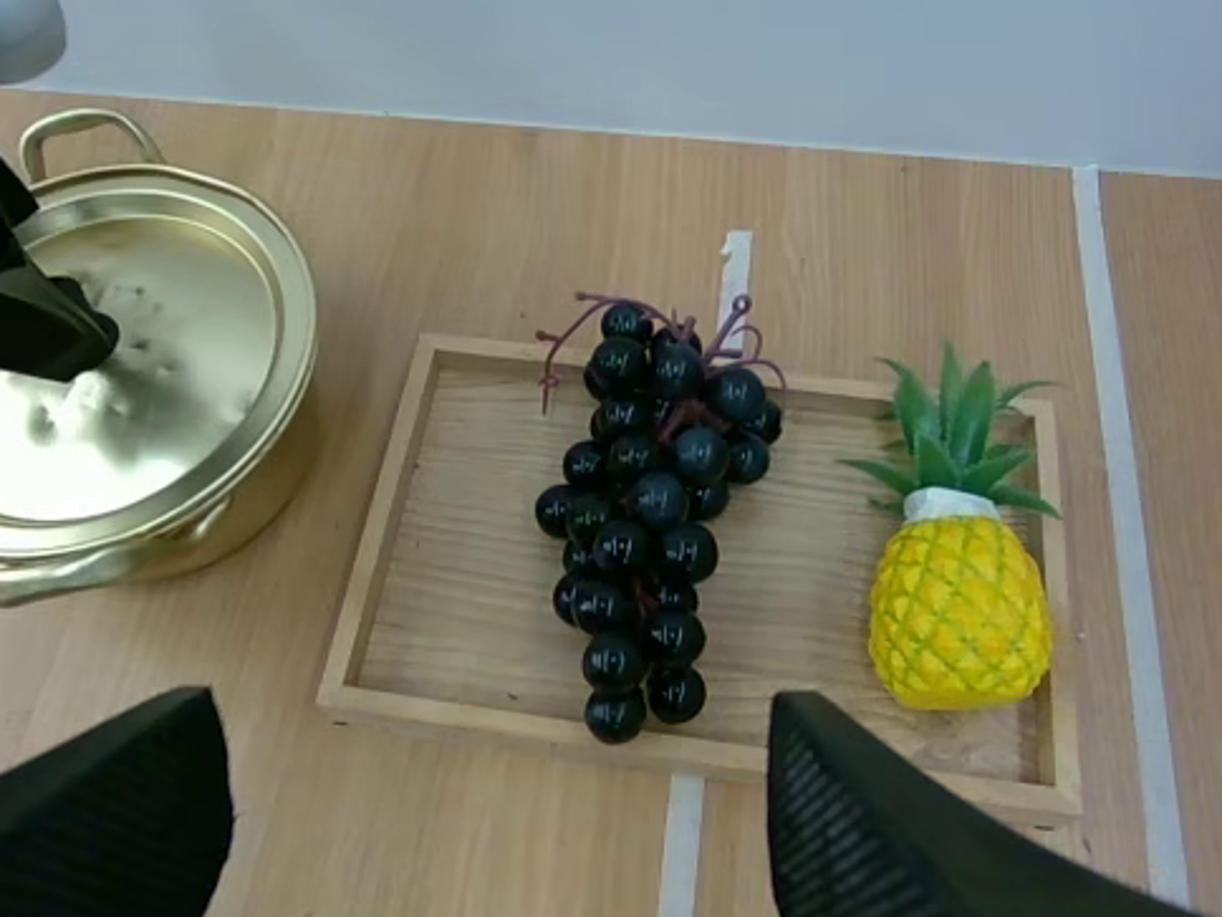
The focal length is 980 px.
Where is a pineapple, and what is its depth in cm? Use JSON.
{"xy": [963, 630], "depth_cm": 30.5}
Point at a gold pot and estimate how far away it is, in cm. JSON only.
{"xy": [137, 471], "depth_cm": 33.4}
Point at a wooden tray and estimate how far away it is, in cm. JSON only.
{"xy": [453, 647], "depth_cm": 36.6}
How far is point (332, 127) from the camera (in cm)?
50.4
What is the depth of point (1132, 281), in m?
0.44
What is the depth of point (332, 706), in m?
0.34
